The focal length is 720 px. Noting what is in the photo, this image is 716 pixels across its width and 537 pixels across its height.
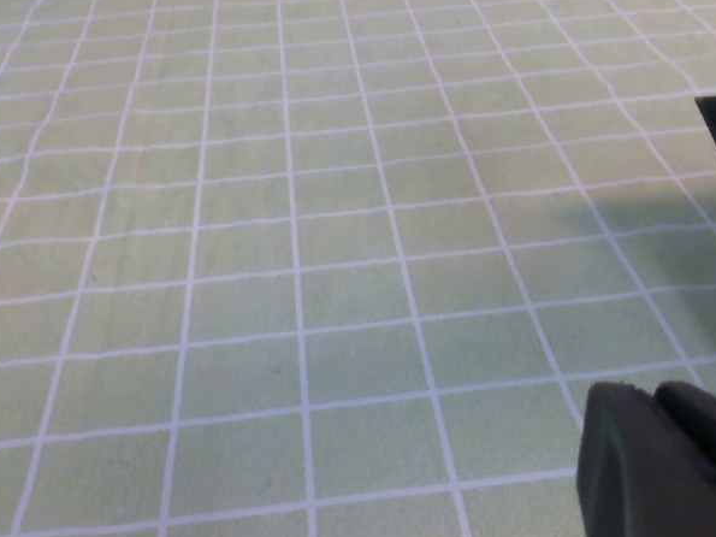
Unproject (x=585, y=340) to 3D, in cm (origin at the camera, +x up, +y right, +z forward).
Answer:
(-2.8, 8.9, 28.4)

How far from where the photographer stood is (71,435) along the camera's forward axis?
26.6 cm

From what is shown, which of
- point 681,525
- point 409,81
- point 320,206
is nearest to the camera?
point 681,525

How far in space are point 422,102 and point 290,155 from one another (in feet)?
0.295

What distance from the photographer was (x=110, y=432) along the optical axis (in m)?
0.266

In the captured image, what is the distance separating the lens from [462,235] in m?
0.338

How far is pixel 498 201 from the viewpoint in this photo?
35.6 cm

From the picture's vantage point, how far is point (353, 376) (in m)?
0.278

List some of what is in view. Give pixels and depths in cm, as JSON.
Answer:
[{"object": "bench", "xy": [282, 225], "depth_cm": 35.1}]

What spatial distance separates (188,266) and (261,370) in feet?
0.247

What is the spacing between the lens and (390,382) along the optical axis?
27.4 cm

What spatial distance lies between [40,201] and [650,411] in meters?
0.347

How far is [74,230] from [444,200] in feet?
0.595

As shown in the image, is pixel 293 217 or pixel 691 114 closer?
pixel 293 217

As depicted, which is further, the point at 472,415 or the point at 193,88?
the point at 193,88

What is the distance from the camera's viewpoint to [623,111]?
40.9 centimetres

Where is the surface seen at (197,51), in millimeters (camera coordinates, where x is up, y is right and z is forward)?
(147, -108, 497)

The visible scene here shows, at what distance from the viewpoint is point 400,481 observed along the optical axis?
24.2 cm
